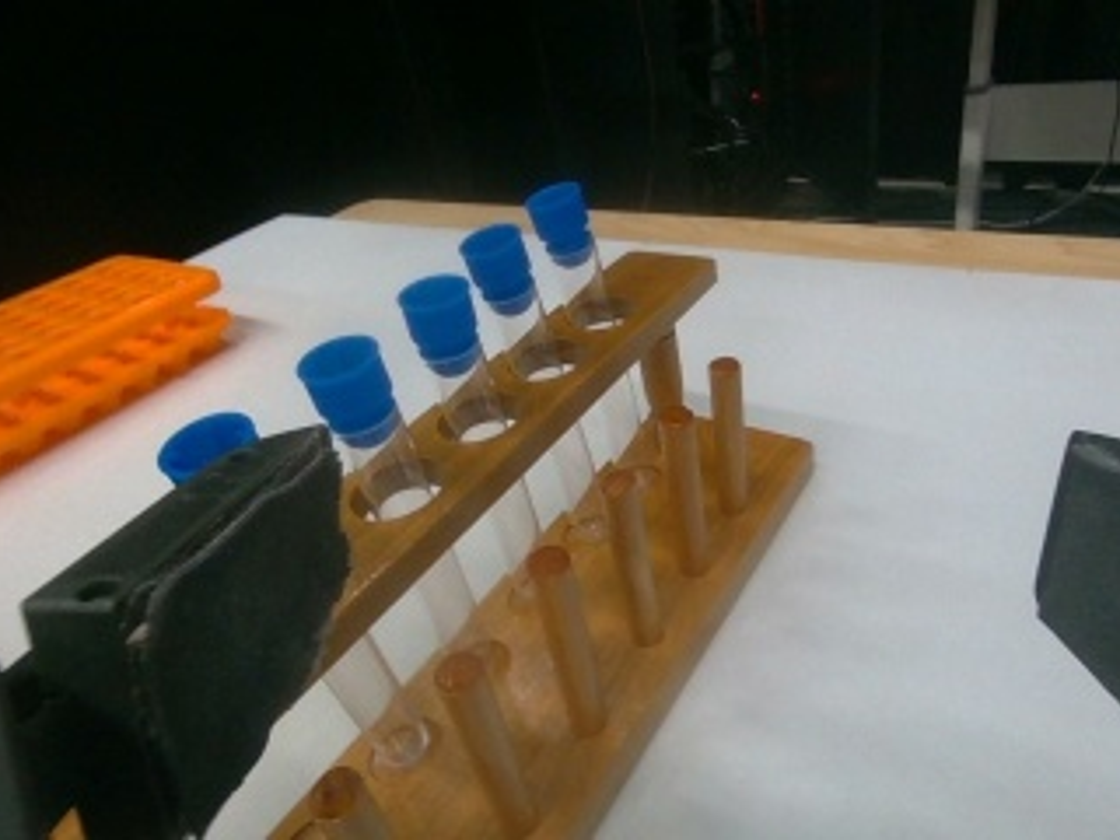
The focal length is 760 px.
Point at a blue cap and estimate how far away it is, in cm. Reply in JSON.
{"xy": [495, 257], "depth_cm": 18.6}
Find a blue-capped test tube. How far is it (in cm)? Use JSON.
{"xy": [362, 680], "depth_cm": 17.1}
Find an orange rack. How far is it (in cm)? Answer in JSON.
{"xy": [8, 379], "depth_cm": 37.7}
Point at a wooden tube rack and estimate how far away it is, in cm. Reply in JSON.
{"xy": [572, 764], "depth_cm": 19.0}
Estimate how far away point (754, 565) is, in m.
0.249
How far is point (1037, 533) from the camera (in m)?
0.244
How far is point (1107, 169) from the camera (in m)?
1.847
